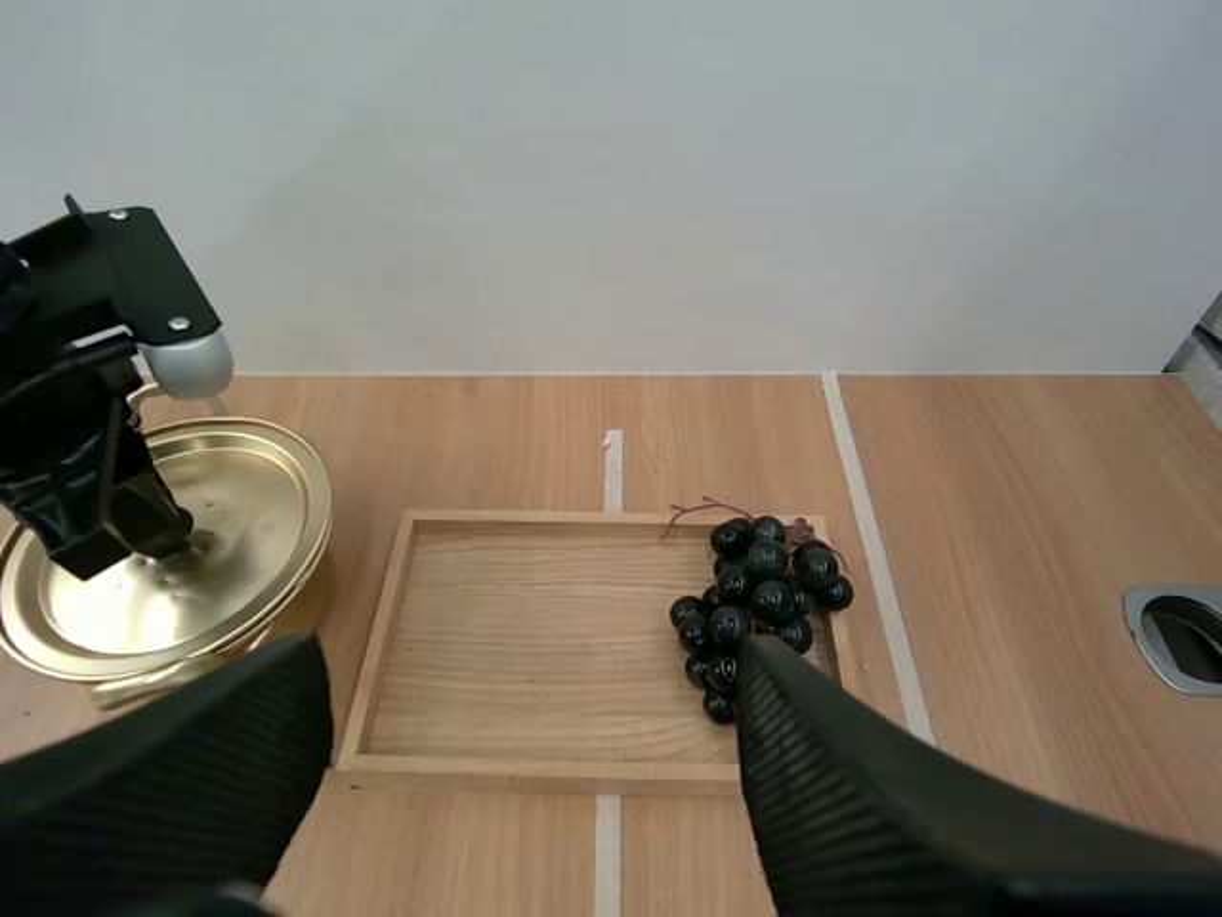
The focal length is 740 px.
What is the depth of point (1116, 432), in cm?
52.9
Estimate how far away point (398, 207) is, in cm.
47.0
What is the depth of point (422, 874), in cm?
35.2
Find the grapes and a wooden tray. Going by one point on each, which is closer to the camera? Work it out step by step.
Grapes: at (764, 593), depth ≈ 37.3 cm
Wooden tray: at (537, 648), depth ≈ 41.8 cm
Depths: 37.3 < 41.8
Answer: grapes
